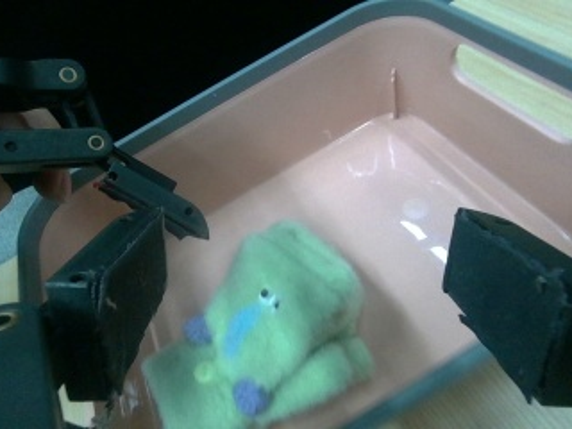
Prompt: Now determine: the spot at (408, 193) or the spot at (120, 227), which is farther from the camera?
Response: It would be the spot at (408, 193).

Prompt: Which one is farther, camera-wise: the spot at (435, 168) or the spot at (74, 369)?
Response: The spot at (435, 168), by depth.

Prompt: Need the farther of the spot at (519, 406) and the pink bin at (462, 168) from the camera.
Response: That's the pink bin at (462, 168).

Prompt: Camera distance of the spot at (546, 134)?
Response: Approximately 8 in.

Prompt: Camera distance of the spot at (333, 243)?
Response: 10 in, roughly.

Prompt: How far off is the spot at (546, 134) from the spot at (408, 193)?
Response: That's roughly 3 in.

